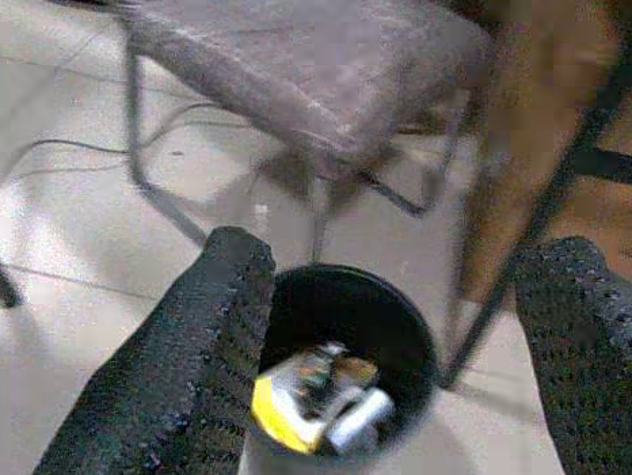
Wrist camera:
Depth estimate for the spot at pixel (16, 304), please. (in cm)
92.5
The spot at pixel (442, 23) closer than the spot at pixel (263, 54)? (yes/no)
No.
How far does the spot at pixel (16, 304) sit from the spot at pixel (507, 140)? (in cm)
85.7
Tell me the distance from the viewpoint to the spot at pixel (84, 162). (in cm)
113.6
